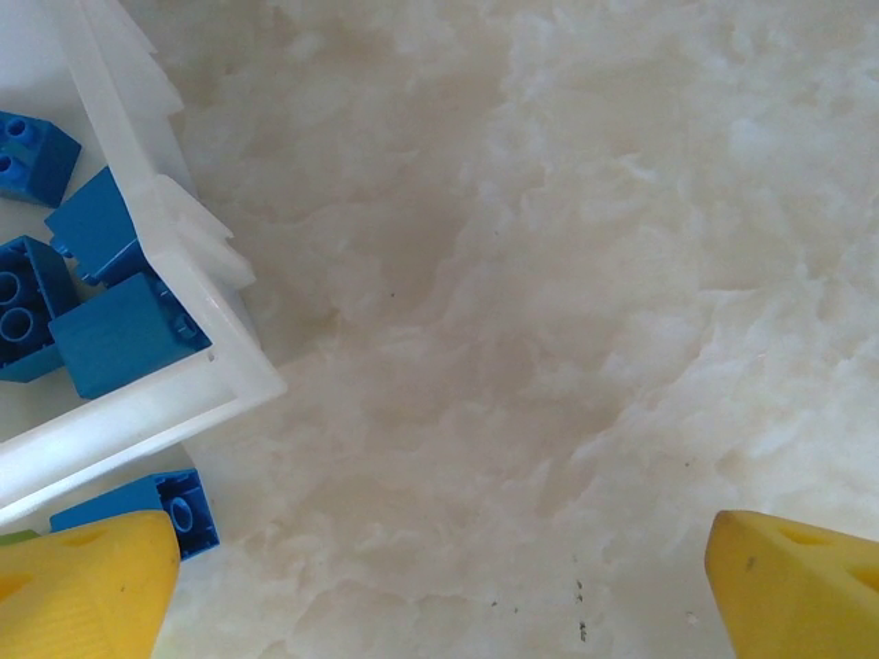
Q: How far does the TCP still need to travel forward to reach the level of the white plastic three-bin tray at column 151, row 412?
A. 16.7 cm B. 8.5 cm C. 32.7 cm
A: B
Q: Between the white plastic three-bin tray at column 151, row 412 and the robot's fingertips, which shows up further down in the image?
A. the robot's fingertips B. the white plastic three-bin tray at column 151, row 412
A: A
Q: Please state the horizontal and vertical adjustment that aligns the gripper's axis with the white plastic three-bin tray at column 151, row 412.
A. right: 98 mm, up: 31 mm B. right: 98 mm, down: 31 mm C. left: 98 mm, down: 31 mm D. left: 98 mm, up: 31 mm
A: C
